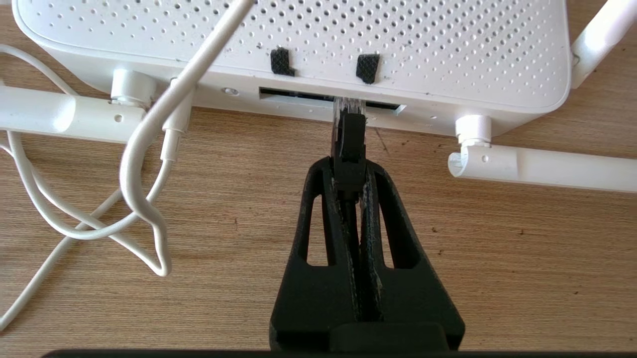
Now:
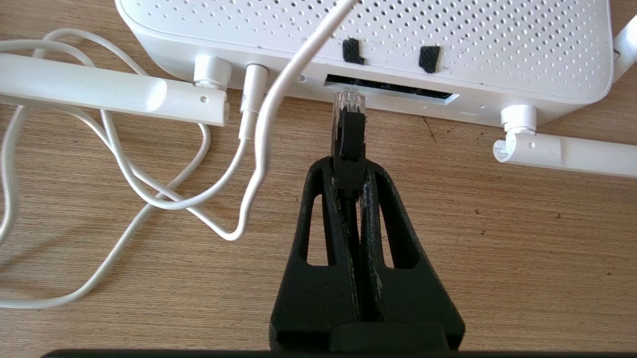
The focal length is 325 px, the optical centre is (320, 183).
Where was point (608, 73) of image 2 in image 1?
[565, 80]
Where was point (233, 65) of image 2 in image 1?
[156, 79]
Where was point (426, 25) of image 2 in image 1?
[365, 31]
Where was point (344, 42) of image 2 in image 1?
[272, 52]
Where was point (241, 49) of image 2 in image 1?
[158, 62]
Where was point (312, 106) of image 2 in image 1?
[254, 120]
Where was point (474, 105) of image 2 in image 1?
[425, 115]
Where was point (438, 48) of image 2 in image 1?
[377, 57]
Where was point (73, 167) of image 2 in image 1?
out of view
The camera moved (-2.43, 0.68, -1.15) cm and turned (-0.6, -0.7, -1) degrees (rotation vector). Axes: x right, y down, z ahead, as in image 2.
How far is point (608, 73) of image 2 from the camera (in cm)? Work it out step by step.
Same point in image 1: (565, 80)
Lens distortion: small
Without the rotation = (565, 80) rotated by (0.6, 0.7, 1) degrees = (574, 80)
Shift in x = 574 - 608 = -34 px
Pixels from centre = 574 - 320 = 254 px
Depth = (focal length * move right - pixels from centre * move ahead) / shift = (325 * (-2.43) - 254 * (-1.15)) / (-34) = (-789.75 - (-292.1)) / (-34) = -497.65 / (-34) = 14.6 cm
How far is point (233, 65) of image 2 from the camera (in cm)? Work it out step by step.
Same point in image 1: (156, 79)
Lens distortion: small
Without the rotation = (156, 79) rotated by (0.6, 0.7, 1) degrees = (162, 73)
Shift in x = 162 - 233 = -71 px
Pixels from centre = 162 - 320 = -158 px
Depth = (focal length * move right - pixels from centre * move ahead) / shift = (325 * (-2.43) - (-158) * (-1.15)) / (-71) = (-789.75 - 181.7) / (-71) = -971.45 / (-71) = 13.7 cm
